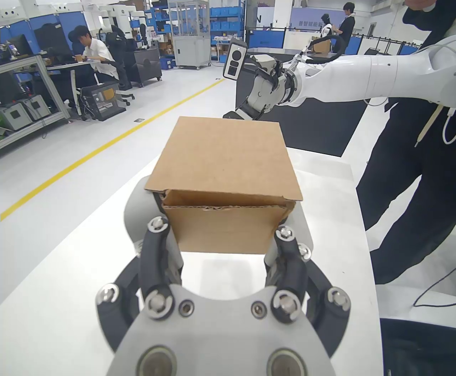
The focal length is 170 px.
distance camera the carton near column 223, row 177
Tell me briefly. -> The camera sees the carton near column 223, row 177 at a depth of 0.097 metres.
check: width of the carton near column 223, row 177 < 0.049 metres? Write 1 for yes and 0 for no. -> 0
